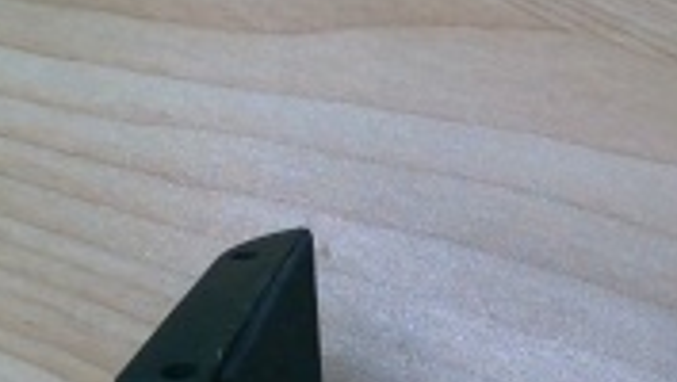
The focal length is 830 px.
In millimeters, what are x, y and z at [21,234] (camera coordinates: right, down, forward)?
(-45, 7, 129)

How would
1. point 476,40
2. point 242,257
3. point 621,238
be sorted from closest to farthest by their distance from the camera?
point 242,257 < point 621,238 < point 476,40

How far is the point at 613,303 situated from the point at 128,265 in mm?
69

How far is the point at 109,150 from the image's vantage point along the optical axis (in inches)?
5.34

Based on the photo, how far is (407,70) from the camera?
137 mm

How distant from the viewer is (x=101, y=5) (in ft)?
0.505

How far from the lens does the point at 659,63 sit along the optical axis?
131 mm

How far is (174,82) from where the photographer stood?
142mm

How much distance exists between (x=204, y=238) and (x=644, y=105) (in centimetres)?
7.0

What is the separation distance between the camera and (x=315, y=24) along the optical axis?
0.145 metres

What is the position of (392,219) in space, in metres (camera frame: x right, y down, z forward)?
(0.008, 0.004, 0.122)

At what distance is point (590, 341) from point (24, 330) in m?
0.077

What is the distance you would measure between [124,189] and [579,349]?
0.071 meters

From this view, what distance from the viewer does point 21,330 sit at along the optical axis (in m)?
0.120

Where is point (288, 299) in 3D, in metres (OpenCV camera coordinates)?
(-0.005, 0.011, 0.086)

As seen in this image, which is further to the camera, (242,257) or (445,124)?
(445,124)

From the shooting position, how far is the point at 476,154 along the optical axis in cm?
12.6

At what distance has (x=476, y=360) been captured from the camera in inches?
4.25

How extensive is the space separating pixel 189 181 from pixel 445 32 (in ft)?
0.158

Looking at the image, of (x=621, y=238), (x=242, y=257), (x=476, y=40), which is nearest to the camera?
(x=242, y=257)

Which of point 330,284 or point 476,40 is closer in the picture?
point 330,284

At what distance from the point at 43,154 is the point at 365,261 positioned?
5.4 centimetres

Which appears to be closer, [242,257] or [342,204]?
[242,257]
